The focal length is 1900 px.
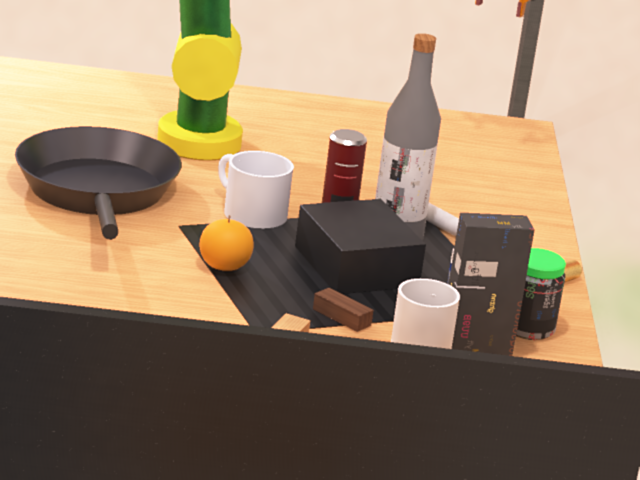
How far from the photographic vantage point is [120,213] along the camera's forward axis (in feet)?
8.792

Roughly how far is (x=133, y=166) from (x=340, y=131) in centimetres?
33.8

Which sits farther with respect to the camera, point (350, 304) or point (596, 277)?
point (596, 277)

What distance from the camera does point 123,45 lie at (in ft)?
18.321

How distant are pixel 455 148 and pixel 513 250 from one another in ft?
2.350

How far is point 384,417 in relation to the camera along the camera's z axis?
2161 mm

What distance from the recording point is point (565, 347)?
2.469 m

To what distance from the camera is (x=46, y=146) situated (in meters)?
2.801

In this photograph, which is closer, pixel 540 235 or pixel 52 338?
pixel 52 338

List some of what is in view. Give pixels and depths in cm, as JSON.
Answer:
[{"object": "box", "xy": [490, 280], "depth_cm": 236.3}, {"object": "mug", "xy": [257, 188], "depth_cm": 266.0}]

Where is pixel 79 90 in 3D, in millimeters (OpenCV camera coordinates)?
(-391, -243, 3090)

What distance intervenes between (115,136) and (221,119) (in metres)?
0.169

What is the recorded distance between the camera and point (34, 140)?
278.4 cm

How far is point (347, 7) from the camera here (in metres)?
6.140

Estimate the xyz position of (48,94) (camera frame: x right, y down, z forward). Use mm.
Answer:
(-437, -234, 3059)

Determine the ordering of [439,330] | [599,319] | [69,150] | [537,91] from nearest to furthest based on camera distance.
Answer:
[439,330] < [69,150] < [599,319] < [537,91]

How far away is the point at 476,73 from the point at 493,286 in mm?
3399

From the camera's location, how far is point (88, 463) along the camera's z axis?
220.1 centimetres
